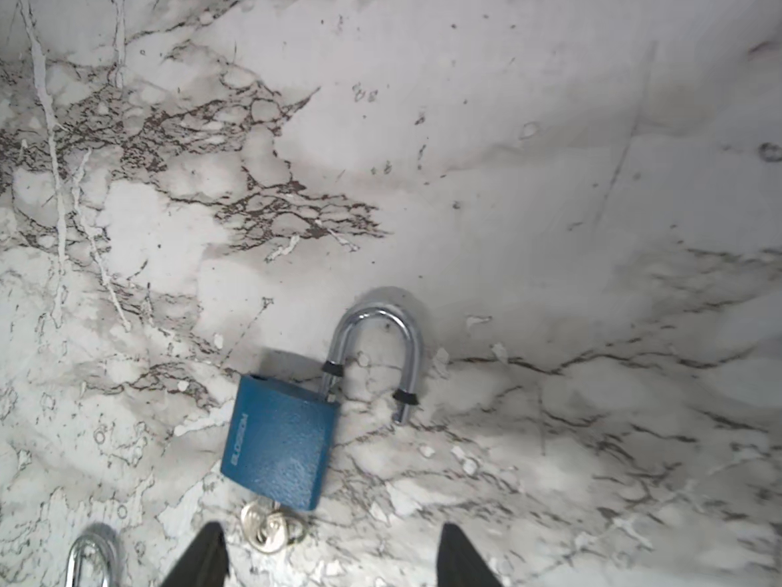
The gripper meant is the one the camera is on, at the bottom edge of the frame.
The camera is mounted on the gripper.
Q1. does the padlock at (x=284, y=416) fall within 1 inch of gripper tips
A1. no

